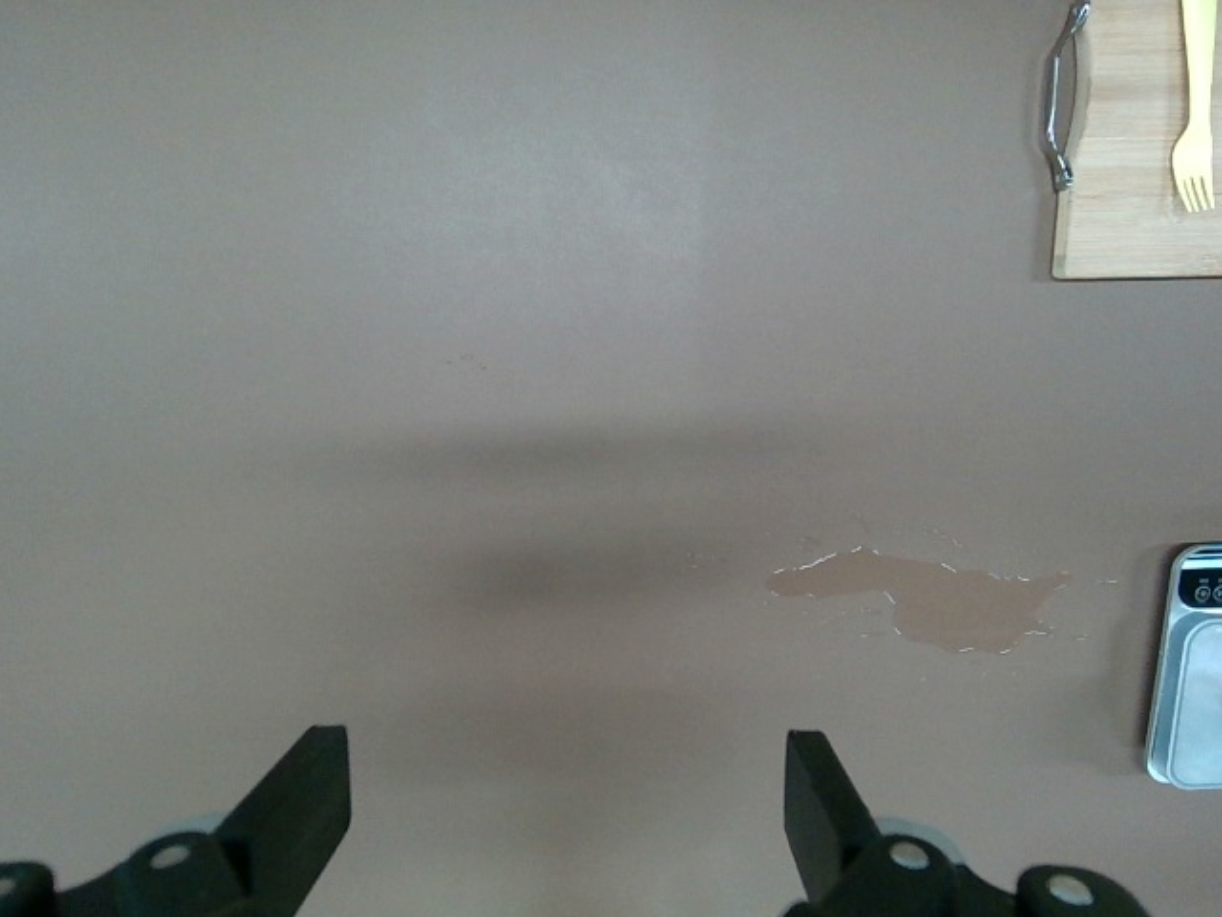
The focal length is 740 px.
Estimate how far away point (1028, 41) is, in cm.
48.7
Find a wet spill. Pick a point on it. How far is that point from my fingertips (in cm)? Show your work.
Where the fingertips would meet: at (570, 746), depth: about 16.4 cm
Wet spill: at (951, 610), depth: about 57.7 cm
Forward = object depth - fingertip depth = 57.7 - 16.4 = 41.3 cm
Right of the fingertips: about 27.3 cm
Down from the fingertips: about 5.0 cm
Total distance = sqrt(forward^2 + right^2 + down^2) = sqrt(41.3^2 + 27.3^2 + 5.0^2) = 49.8 cm
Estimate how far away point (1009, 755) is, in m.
0.609
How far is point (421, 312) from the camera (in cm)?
51.1
